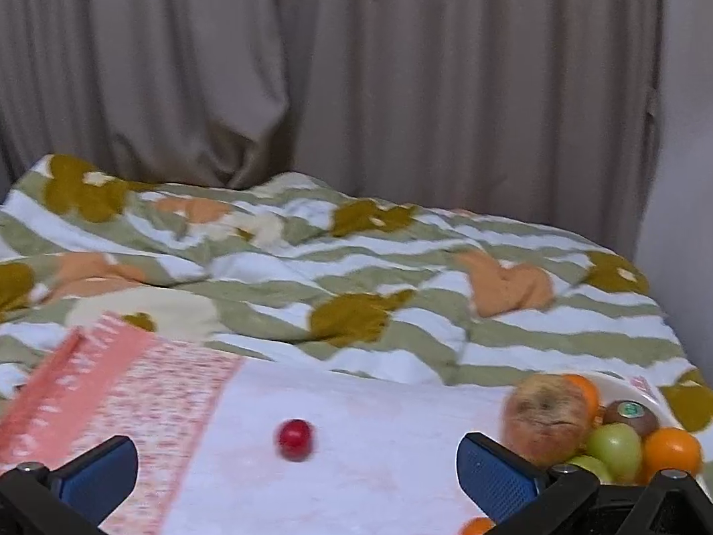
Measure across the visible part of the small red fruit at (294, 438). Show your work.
Physical span ~ 3.5 cm
Opposite edges: (294, 419), (294, 461)
Span in the image = 461 - 419 = 42 px
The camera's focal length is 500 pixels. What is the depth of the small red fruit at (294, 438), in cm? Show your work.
Distance from the camera = focal length * physical span / span in the image = 500 * 3.5 / 42 = 41.7 cm
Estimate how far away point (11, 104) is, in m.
1.380
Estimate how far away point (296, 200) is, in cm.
130.0
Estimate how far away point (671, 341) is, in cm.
79.7
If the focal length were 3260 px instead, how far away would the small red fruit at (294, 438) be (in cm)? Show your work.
Distance from the camera = focal length * physical span / span in the image = 3260 * 3.5 / 42 = 271.7 cm
